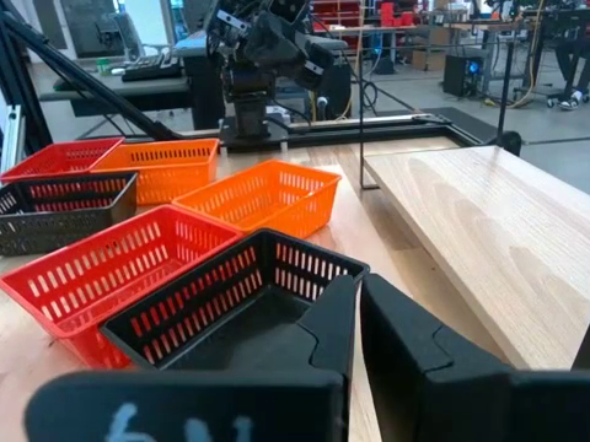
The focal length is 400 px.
To center on the red basket at column 86, row 281, the arm must translate left.
The distance from the fingertips to the black basket at column 39, row 214 is 0.44 meters.
From the lens, the red basket at column 86, row 281 is about 0.35 meters away.
